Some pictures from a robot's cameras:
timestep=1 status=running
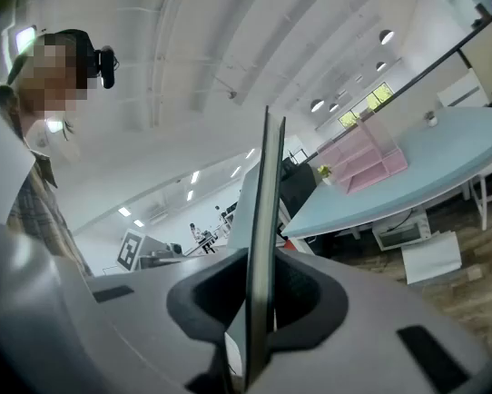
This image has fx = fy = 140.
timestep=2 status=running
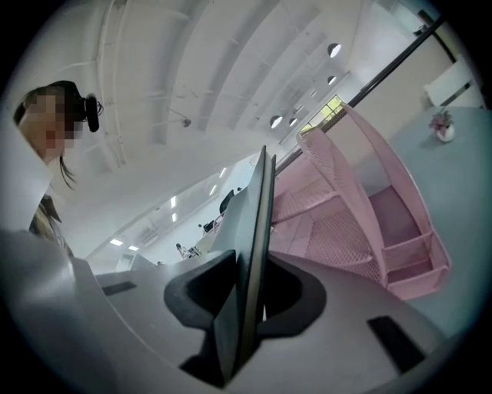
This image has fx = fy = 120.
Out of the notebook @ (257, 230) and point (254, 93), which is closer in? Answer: the notebook @ (257, 230)
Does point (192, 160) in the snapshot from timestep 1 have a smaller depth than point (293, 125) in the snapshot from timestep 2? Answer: yes
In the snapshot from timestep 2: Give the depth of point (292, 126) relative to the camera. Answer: ~5.24 m
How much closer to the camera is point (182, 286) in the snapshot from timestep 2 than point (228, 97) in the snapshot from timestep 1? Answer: 2.18 m
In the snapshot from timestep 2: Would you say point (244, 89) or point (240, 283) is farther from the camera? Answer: point (244, 89)
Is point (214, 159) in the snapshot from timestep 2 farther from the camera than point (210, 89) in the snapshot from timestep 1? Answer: yes
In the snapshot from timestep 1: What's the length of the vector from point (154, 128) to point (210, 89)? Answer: ~1.43 m
